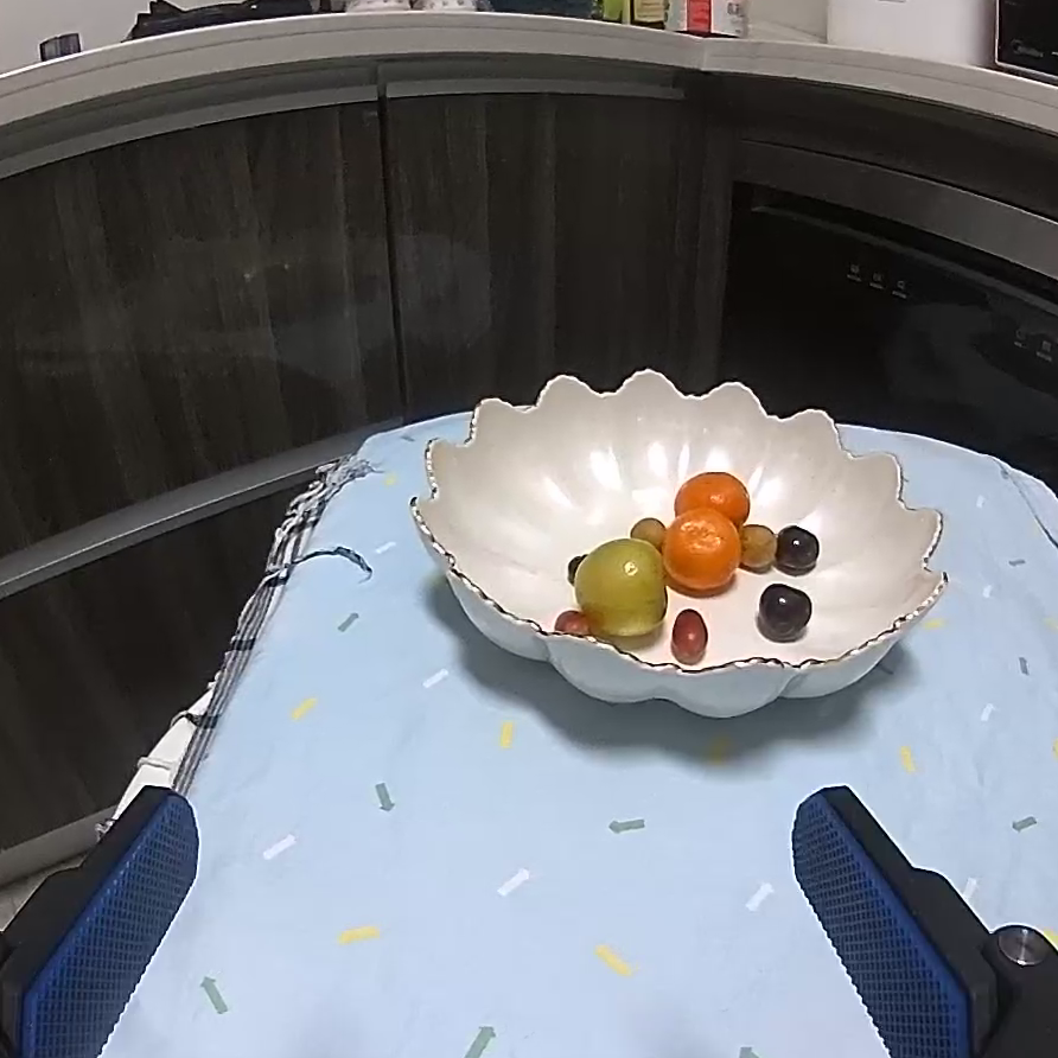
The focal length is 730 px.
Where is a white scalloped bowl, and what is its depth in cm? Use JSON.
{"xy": [559, 477], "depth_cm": 46.0}
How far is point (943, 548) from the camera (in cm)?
42.8
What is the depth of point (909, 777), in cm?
29.2
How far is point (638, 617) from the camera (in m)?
0.34
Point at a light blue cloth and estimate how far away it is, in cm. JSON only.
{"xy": [526, 1033], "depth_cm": 21.6}
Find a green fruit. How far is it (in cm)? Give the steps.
Location: (618, 578)
Endpoints: (574, 588), (665, 588)
Apparent size = 665 − 574 = 91 px
True size ≈ 4.4 cm
Depth = focal length × true size / apparent size = 730 × 4.4 / 91 = 35.3 cm
